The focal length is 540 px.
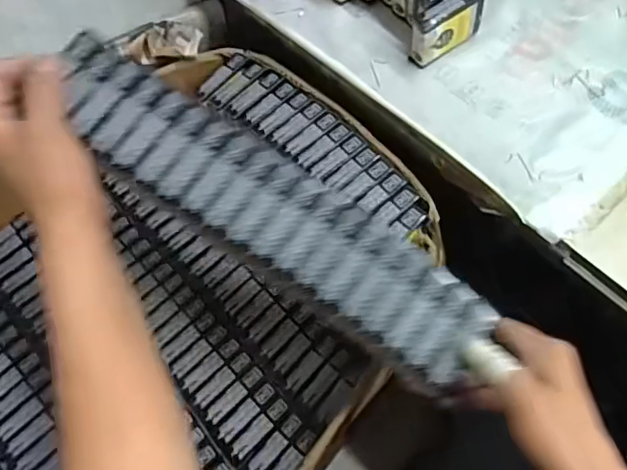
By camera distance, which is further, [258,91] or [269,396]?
[258,91]

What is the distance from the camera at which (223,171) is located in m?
0.373

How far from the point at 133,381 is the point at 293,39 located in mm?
364

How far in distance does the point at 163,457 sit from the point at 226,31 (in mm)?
505

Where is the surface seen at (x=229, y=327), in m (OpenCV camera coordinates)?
(-0.079, 0.089, 0.536)

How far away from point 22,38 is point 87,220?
288 millimetres

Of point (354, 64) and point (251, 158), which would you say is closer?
point (251, 158)

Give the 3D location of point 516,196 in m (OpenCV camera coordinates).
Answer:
(0.177, -0.033, 0.449)

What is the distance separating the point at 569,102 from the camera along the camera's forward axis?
476mm

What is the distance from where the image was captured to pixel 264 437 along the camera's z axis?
0.491 m

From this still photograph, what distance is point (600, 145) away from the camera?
45.2 centimetres

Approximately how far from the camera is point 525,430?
30.2 cm

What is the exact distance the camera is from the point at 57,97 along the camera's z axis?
36.8 cm

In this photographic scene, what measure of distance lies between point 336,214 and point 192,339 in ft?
0.790

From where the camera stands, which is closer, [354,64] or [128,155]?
[128,155]

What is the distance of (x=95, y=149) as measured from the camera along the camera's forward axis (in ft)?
1.232

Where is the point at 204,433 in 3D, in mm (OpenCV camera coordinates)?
(-94, 176, 497)

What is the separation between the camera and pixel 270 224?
36.6cm

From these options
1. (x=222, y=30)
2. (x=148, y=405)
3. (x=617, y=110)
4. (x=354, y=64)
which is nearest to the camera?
(x=148, y=405)

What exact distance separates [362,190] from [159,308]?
9.09 inches

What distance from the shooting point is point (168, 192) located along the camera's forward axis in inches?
14.57

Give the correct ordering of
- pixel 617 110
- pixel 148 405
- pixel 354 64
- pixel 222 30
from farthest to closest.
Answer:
pixel 222 30 > pixel 354 64 > pixel 617 110 > pixel 148 405

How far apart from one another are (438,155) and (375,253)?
0.543 feet
